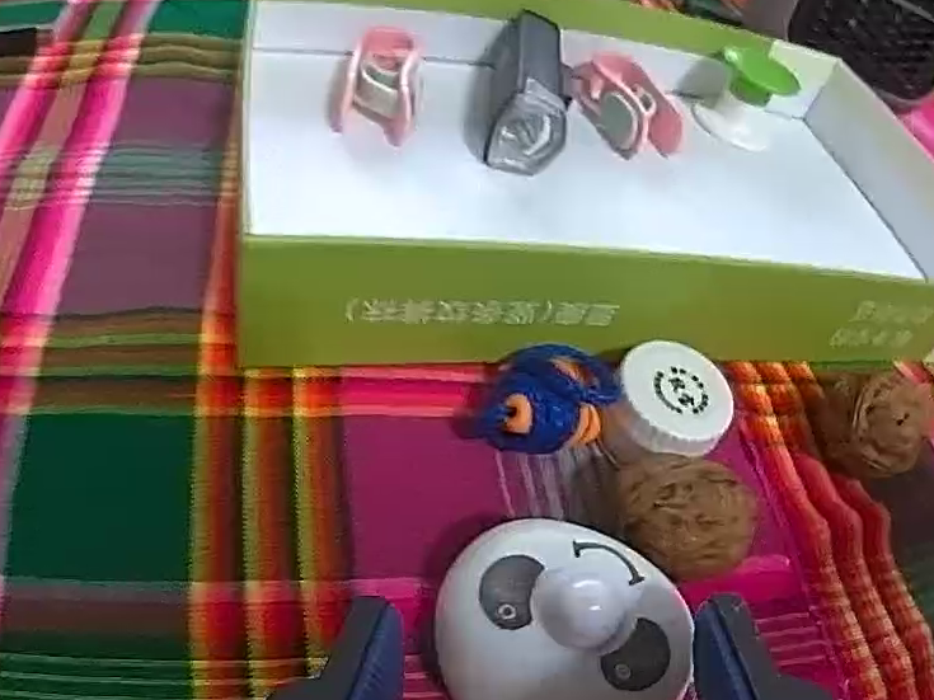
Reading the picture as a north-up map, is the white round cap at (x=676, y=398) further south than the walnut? no
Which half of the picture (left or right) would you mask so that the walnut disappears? right
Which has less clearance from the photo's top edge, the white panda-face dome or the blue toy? the blue toy
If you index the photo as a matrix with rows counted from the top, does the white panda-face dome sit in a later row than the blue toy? yes
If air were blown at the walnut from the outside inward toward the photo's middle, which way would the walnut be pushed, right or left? left
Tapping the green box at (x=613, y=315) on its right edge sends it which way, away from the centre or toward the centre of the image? toward the centre
